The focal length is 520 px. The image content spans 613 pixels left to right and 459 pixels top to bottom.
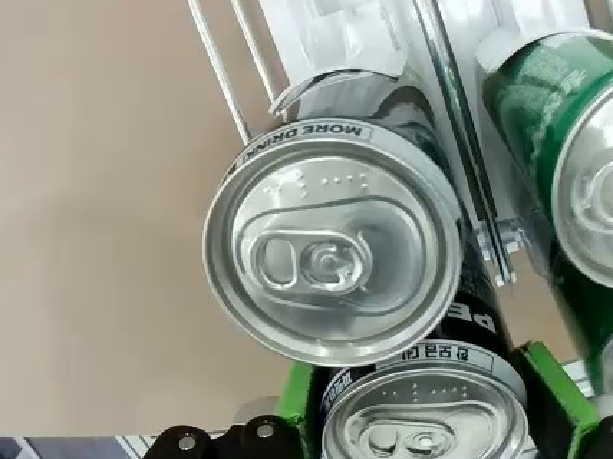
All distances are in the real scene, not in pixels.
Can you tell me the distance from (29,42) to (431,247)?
258mm

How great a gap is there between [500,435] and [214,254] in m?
0.079

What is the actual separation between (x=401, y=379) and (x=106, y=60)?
221mm

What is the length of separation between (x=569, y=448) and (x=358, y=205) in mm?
69

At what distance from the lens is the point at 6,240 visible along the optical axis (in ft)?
1.034

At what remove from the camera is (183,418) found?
13.94 inches

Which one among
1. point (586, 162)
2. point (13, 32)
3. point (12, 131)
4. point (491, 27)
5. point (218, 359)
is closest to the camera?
point (586, 162)

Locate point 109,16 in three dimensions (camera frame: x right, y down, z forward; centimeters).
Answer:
(-10.2, -10.6, 23.7)

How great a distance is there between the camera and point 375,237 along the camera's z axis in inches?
4.02

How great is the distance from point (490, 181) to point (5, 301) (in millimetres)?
340

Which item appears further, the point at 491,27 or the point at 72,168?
the point at 72,168

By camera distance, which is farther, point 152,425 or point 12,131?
point 152,425

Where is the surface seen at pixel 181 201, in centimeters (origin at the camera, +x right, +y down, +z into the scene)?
(-6.8, -1.5, 27.6)

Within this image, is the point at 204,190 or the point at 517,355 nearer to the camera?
the point at 517,355

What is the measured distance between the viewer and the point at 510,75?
151 mm

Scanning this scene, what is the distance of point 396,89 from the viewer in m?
0.155

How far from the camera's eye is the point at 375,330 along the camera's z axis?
0.110 metres

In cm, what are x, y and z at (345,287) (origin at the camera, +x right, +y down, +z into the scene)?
(0.8, 1.2, 10.7)

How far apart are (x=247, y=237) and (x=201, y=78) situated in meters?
0.159

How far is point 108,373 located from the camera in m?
0.351

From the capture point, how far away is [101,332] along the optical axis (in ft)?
1.092

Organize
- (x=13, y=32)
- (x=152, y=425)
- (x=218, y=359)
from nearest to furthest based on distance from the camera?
(x=13, y=32), (x=218, y=359), (x=152, y=425)

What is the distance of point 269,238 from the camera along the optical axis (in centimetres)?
10.7
